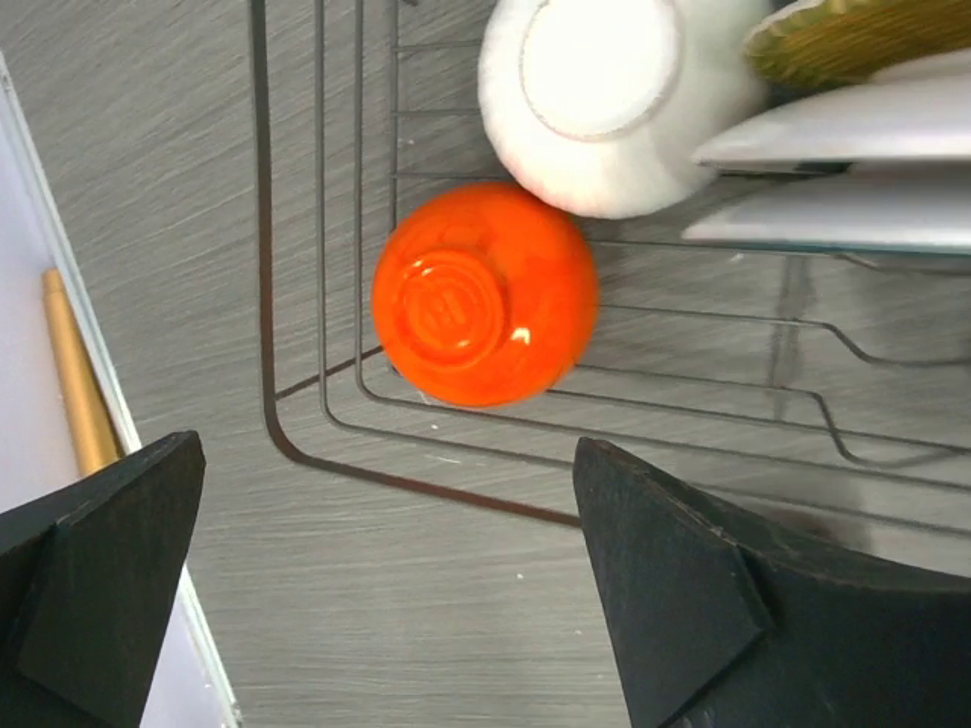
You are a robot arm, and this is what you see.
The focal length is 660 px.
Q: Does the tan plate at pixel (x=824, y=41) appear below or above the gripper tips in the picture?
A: Above.
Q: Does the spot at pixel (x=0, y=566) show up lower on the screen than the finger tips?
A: Yes.
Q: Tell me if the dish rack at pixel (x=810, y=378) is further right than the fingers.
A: Yes.
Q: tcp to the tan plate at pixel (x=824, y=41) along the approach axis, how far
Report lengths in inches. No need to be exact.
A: About 4 in.
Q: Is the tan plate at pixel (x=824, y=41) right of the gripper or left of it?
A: Right.
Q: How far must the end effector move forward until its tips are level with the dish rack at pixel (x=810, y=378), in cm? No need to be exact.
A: About 11 cm.
